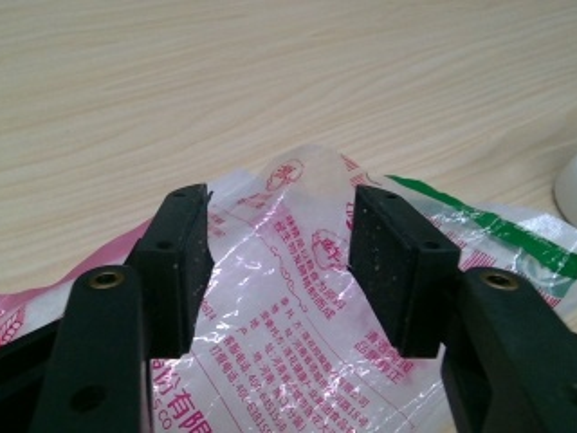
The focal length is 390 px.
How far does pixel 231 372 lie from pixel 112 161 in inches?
6.36

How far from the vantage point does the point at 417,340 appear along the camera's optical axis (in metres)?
0.085

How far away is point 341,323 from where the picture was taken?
0.151 metres

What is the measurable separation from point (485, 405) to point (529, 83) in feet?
1.080

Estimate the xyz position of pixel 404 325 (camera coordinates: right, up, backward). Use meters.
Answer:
(0.024, -0.023, -0.084)

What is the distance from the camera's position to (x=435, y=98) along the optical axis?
300mm

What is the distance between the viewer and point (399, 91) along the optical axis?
30.2cm

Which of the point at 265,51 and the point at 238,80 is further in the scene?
the point at 265,51

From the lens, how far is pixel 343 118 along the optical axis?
0.276 metres

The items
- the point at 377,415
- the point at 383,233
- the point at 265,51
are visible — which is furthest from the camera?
the point at 265,51

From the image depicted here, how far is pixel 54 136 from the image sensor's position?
239 mm

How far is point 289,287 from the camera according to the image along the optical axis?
5.83 inches

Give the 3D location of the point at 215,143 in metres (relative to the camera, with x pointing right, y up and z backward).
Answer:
(-0.047, 0.047, -0.248)

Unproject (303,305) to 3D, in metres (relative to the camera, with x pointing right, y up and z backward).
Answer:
(0.005, -0.034, -0.148)

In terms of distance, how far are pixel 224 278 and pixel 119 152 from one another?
0.139 m

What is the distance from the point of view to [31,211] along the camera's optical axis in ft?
0.665

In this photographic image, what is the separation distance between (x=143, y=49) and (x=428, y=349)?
1.020 feet

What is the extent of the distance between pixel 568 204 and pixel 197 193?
0.746 feet

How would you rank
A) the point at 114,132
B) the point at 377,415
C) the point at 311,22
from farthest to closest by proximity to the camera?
1. the point at 311,22
2. the point at 114,132
3. the point at 377,415

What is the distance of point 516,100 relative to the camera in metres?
0.308

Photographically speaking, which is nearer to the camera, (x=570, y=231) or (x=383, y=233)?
(x=383, y=233)

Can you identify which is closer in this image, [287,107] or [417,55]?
[287,107]

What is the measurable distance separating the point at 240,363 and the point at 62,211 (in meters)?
0.143
